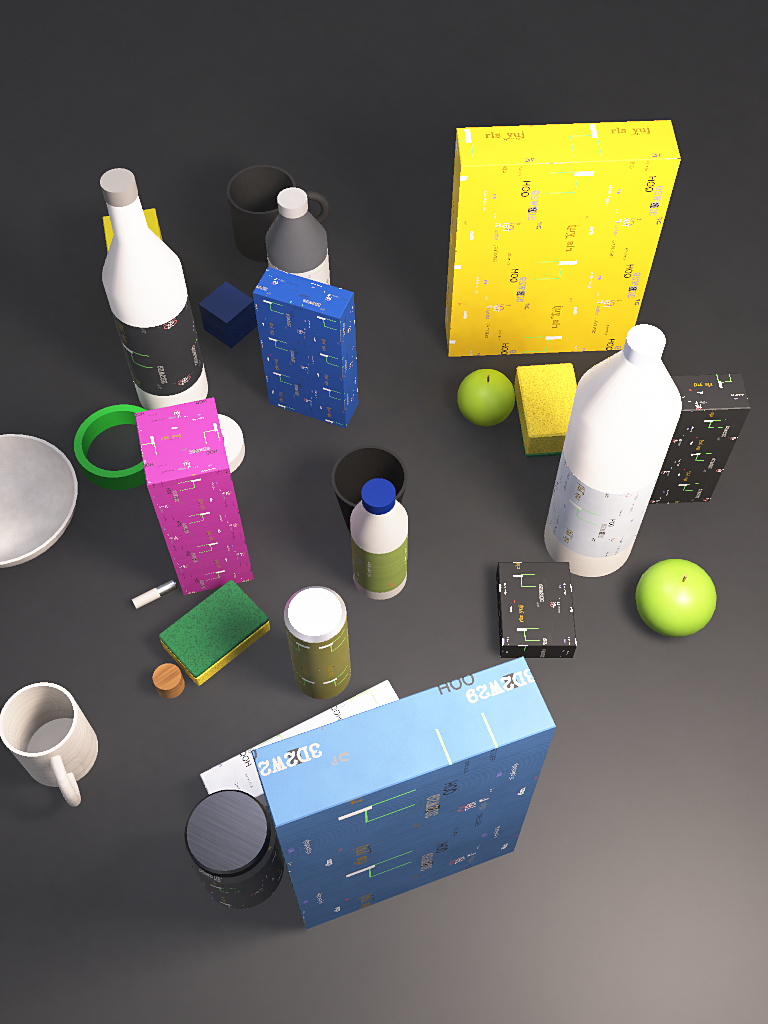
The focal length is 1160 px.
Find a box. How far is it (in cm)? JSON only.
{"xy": [554, 234], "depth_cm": 113.0}
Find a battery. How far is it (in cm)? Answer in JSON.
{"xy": [154, 594], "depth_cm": 112.4}
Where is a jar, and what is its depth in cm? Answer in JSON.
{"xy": [234, 848], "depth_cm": 89.2}
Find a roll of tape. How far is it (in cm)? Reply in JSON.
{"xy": [89, 435], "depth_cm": 121.9}
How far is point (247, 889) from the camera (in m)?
0.924
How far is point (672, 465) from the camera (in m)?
1.123
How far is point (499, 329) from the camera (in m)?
1.249
